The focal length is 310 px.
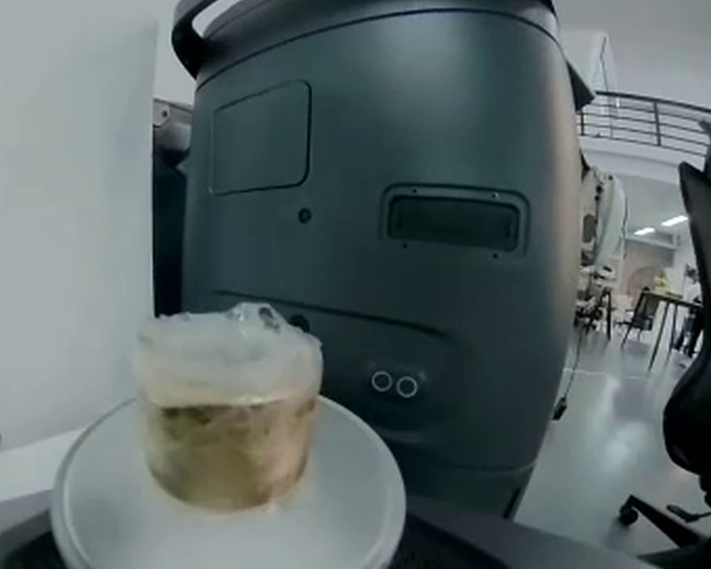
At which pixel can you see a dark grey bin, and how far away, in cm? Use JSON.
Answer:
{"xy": [404, 166], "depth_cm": 31.6}

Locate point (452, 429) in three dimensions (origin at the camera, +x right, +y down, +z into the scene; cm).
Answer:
(10.4, 13.9, 30.9)

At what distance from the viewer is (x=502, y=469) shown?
1.011 feet

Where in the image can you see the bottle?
(231, 442)

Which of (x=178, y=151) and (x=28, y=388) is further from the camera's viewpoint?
(x=178, y=151)

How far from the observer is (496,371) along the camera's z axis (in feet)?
0.984

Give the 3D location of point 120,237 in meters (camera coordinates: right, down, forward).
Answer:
(-0.300, -0.075, 0.340)

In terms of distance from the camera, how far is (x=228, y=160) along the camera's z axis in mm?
390

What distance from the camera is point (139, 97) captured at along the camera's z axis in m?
0.343

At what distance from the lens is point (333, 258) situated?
1.120ft

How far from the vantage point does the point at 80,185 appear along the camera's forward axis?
286mm

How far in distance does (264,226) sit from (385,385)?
8.96 inches

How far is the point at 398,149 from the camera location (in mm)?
317

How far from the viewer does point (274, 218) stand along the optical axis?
1.199 feet

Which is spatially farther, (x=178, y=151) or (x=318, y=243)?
(x=178, y=151)

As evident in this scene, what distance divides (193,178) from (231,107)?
11.8cm

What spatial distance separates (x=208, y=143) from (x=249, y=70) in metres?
0.115

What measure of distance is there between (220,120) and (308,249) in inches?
9.12
